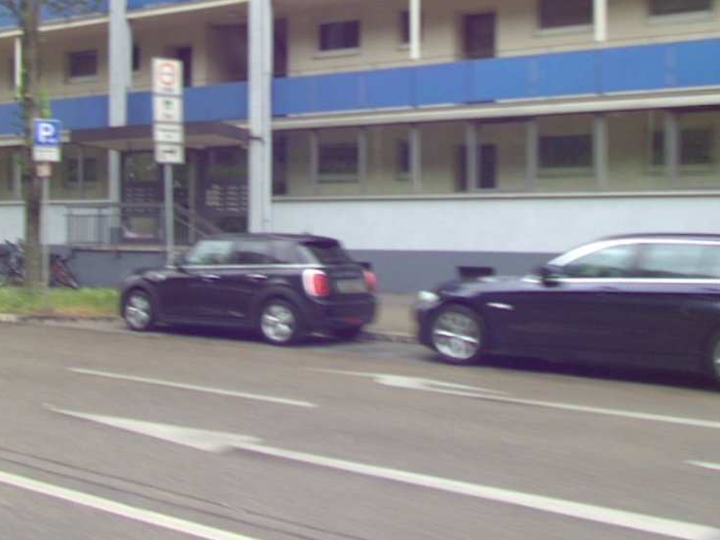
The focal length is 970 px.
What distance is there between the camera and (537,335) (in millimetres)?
10242

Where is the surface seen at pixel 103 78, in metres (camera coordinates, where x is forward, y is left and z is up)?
(23.42, 6.36, 4.62)

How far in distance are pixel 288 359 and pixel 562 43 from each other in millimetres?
9841

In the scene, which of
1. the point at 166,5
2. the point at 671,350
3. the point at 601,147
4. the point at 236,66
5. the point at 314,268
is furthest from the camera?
the point at 236,66

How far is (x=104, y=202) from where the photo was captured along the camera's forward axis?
23566 mm

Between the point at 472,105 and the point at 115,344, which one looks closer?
the point at 115,344

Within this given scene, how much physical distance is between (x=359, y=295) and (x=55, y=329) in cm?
484

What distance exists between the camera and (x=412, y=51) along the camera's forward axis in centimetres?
1988

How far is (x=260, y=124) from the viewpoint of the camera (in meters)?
19.6

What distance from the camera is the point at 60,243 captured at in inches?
883

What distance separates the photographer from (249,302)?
12.5 metres

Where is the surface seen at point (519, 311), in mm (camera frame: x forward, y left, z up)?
(10386, -1643, -403)

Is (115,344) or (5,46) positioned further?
(5,46)

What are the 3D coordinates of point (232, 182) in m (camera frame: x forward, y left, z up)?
(19.96, 2.66, 1.76)

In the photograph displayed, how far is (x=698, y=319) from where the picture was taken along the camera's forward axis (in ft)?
30.8

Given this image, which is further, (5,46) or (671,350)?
(5,46)

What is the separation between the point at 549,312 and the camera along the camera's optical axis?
10204mm

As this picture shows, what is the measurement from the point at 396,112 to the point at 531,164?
2772mm

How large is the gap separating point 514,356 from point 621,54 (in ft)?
26.4

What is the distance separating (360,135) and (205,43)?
4655 mm

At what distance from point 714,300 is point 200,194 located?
42.7ft

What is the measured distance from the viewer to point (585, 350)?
392 inches

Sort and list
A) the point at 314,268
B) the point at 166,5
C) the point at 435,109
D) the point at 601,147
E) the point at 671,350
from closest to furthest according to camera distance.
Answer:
the point at 671,350 → the point at 314,268 → the point at 601,147 → the point at 435,109 → the point at 166,5
